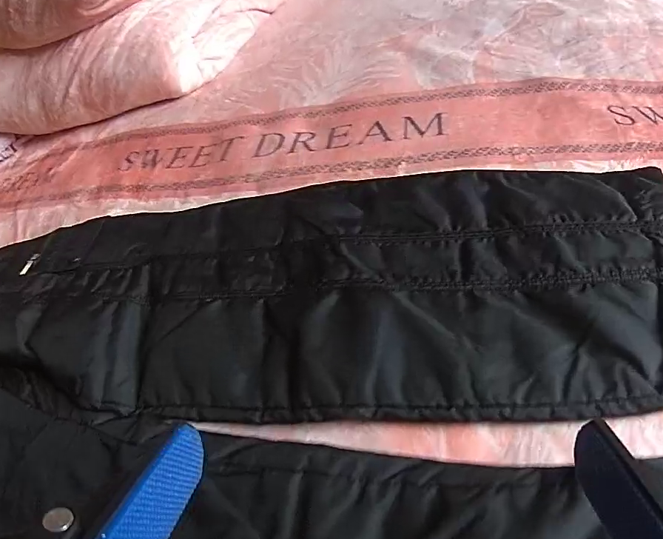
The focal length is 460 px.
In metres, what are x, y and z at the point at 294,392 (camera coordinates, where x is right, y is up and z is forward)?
(-0.025, -0.078, 0.283)

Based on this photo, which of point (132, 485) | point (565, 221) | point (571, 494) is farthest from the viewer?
point (565, 221)

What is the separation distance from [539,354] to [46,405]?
16.00 inches

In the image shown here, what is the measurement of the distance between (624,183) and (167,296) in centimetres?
38.9

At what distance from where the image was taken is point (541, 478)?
20.3 centimetres

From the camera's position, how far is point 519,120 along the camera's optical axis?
1.329 ft

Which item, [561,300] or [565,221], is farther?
[565,221]

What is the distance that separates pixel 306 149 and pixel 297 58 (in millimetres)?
243

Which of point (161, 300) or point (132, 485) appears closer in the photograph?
point (132, 485)

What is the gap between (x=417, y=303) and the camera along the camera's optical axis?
0.29 meters

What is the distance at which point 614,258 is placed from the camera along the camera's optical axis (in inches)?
10.71

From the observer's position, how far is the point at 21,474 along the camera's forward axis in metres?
0.30

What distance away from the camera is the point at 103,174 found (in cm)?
55.5

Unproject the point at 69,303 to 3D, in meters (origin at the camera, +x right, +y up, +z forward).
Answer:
(-0.248, -0.027, 0.374)

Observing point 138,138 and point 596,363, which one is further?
point 138,138

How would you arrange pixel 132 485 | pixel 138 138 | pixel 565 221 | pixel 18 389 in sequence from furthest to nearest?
pixel 138 138 > pixel 18 389 > pixel 565 221 > pixel 132 485

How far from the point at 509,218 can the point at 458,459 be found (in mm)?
178

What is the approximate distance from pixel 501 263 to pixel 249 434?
0.21m

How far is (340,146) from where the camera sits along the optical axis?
1.455 feet

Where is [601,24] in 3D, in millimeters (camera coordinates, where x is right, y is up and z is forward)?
(377, 368, 503)

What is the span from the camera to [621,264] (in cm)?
26.8

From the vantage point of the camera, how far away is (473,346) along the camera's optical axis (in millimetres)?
267

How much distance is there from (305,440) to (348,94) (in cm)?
39.4
